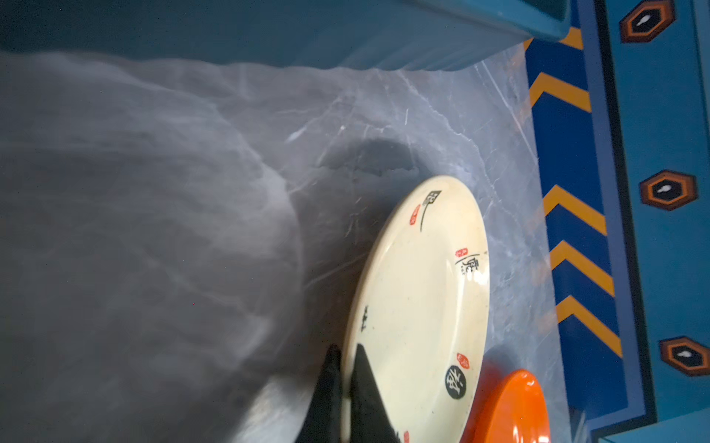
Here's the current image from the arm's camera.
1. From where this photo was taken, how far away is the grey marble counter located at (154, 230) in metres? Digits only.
0.080
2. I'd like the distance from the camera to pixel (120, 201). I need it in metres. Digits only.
0.076
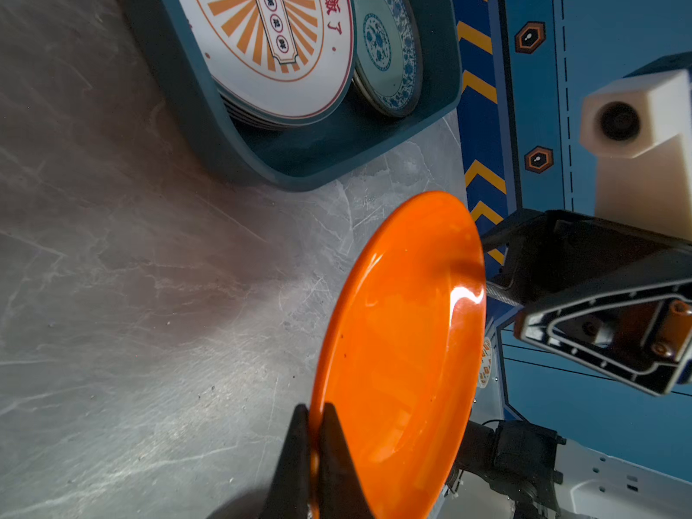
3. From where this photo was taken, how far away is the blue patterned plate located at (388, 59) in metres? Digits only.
0.341
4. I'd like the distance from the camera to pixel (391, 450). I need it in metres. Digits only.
0.144
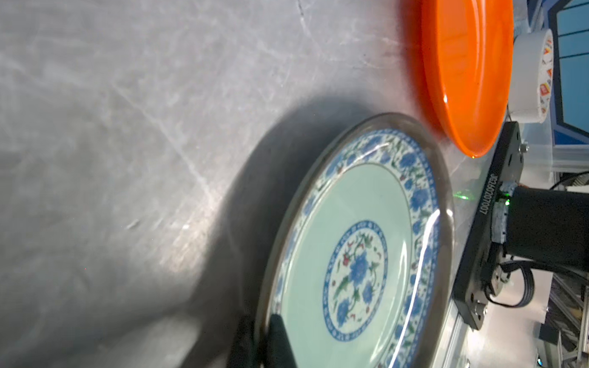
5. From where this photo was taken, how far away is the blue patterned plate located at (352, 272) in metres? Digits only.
0.141
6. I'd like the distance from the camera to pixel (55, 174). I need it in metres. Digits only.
0.059
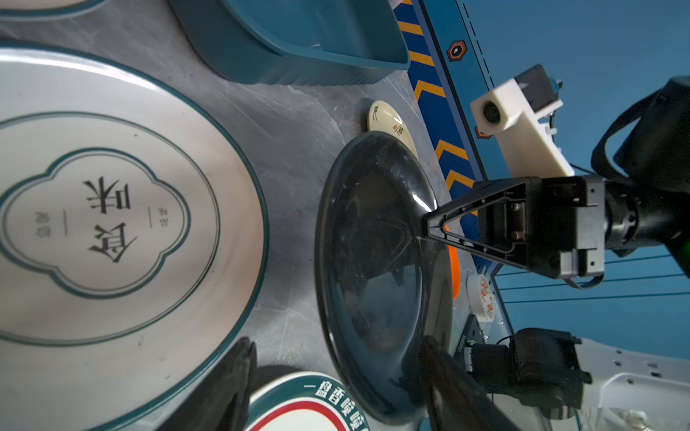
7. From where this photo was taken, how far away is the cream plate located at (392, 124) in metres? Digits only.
0.447
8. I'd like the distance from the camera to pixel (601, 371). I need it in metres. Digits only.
0.321
